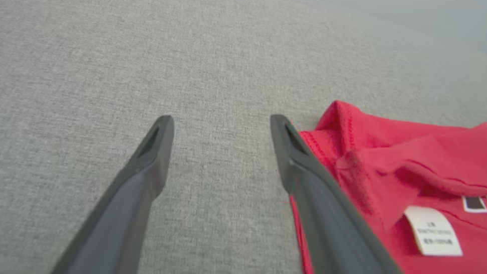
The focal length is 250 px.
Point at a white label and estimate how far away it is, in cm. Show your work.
Position in the image: (437, 240)
Edge pixels: (423, 207), (443, 255)
Apparent size = sqrt((443 - 423)^2 + (255 - 207)^2) = 52 px
Physical size: about 2.7 cm
Depth = focal length * physical size / apparent size = 250 * 2.7 / 52 = 13.0 cm
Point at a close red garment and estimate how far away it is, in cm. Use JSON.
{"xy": [470, 172], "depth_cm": 16.9}
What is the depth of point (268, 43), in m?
0.24
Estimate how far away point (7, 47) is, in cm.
16.5
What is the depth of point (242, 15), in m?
0.26
